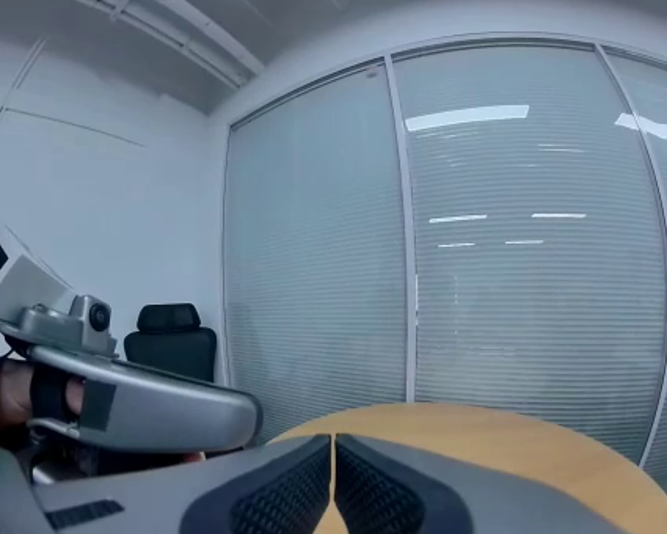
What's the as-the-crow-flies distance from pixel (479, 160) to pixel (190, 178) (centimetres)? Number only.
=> 166.2
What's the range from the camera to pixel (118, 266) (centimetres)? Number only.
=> 104.5
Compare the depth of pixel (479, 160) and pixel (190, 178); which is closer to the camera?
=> pixel (479, 160)
